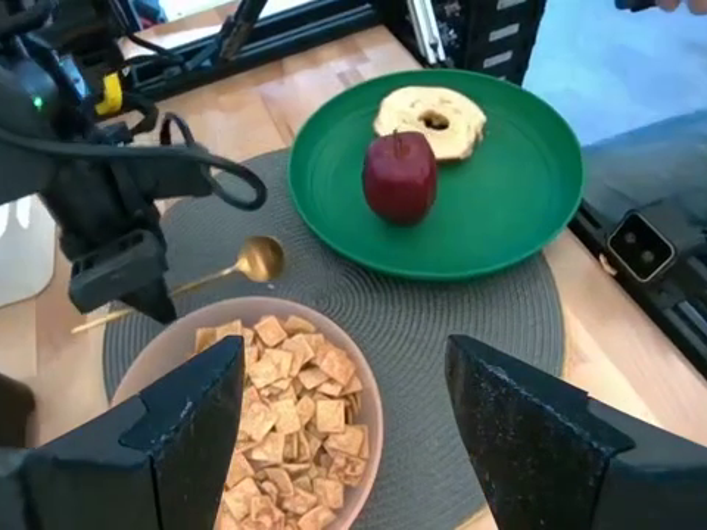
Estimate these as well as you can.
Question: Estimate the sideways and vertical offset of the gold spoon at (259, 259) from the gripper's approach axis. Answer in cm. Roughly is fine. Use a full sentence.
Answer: In the gripper's frame, pointing the fingers straight at the gold spoon at (259, 259) calls for a shift of 5 centimeters to the left and 8 centimeters down.

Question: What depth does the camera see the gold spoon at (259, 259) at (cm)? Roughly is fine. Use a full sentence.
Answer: From the look of it, the gold spoon at (259, 259) is 42 centimeters from the camera.

